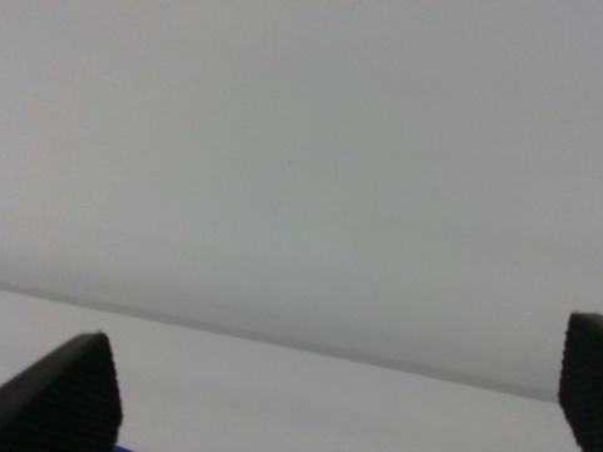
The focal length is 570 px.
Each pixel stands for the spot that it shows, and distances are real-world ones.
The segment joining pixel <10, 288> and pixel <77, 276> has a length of 3.9 inches.
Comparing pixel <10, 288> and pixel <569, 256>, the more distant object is pixel <10, 288>.
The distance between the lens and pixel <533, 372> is 27.3 inches.
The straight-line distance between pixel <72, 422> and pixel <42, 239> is 28.1 inches.
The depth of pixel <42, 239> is 29.6 inches.
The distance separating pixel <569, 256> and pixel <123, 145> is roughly 21.0 inches.
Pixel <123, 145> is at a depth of 27.1 inches.
